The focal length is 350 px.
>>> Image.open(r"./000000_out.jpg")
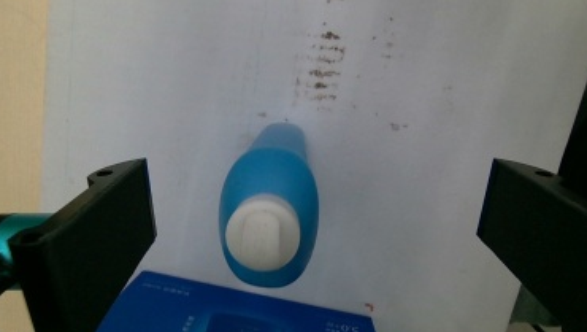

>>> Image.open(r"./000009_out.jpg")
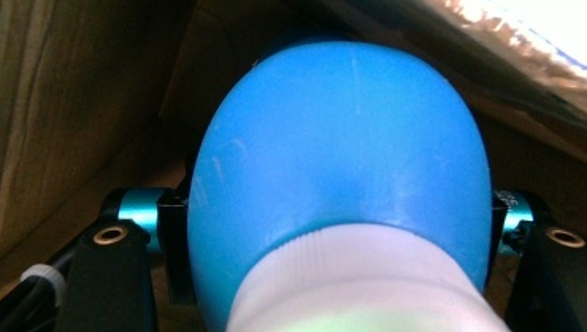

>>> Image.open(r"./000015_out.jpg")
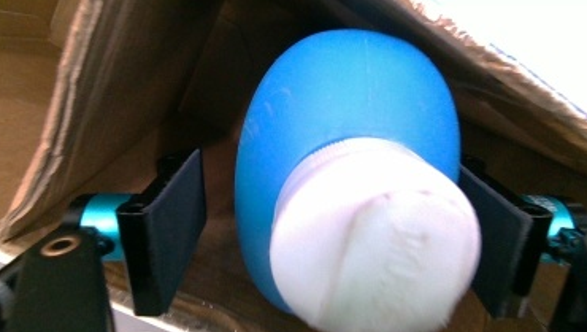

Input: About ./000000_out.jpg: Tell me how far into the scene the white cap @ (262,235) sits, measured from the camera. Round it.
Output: 0.14 m
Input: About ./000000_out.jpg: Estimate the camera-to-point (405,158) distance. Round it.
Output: 0.33 m
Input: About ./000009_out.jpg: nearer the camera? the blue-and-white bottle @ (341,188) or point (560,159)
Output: the blue-and-white bottle @ (341,188)
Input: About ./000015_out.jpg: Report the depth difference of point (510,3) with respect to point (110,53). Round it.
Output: 0.14 m
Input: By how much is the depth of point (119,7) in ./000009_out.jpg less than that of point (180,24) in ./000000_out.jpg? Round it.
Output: 0.22 m
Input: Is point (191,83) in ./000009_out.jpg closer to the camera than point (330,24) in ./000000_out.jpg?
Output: yes
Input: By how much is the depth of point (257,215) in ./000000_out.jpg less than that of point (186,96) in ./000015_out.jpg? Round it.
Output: 0.09 m
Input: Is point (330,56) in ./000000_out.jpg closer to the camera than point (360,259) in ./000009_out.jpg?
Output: no
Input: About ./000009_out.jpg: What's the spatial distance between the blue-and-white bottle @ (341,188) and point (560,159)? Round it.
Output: 0.23 m
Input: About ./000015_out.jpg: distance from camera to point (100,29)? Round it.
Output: 0.07 m
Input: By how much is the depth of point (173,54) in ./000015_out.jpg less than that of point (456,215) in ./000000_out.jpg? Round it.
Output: 0.19 m
